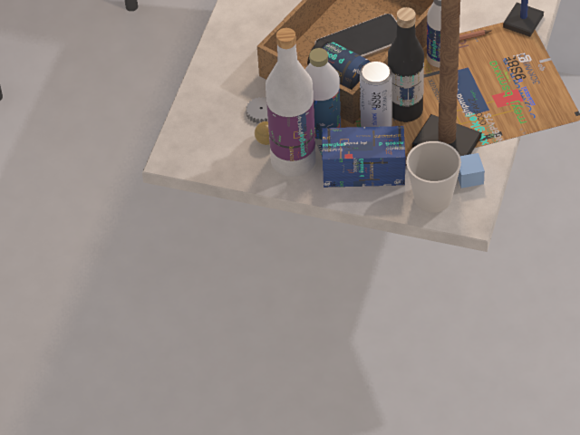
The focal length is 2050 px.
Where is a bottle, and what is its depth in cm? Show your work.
Position in the image: (406, 69)
Endpoints: (388, 64), (423, 64)
Apparent size = 423 - 388 = 35 px
Actual size: about 5.8 cm
Depth = focal length * actual size / apparent size = 2050 * 5.8 / 35 = 339.7 cm
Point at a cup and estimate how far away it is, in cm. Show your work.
Position in the image: (433, 175)
Endpoints: (434, 141), (434, 212)
Apparent size = 212 - 141 = 71 px
Actual size: about 11.6 cm
Depth = focal length * actual size / apparent size = 2050 * 11.6 / 71 = 334.9 cm
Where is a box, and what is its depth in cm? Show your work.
Position in the image: (363, 156)
Endpoints: (323, 157), (404, 155)
Apparent size = sqrt((404 - 323)^2 + (157 - 155)^2) = 81 px
Actual size: about 13.3 cm
Depth = focal length * actual size / apparent size = 2050 * 13.3 / 81 = 336.6 cm
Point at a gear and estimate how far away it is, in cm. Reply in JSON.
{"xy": [257, 110], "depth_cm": 350.8}
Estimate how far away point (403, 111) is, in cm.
347.2
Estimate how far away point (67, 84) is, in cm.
440.8
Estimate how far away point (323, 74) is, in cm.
335.4
